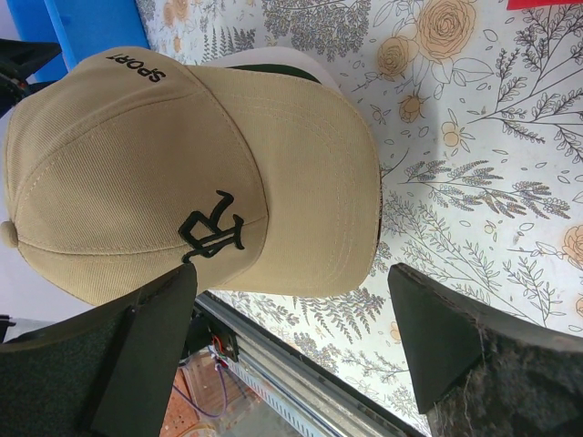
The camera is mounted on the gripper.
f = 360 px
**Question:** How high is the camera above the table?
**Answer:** 244 mm

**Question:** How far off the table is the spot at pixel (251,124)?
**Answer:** 112 mm

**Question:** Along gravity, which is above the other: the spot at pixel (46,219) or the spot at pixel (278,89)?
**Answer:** The spot at pixel (46,219)

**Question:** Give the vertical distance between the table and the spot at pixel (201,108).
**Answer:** 135 mm

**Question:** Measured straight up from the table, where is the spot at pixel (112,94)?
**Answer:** 179 mm

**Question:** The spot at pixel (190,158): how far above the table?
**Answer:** 155 mm

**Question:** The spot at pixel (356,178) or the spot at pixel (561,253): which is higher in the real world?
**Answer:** The spot at pixel (356,178)

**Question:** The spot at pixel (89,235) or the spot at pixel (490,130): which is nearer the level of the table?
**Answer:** The spot at pixel (490,130)

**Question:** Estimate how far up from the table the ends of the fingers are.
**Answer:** 163 mm

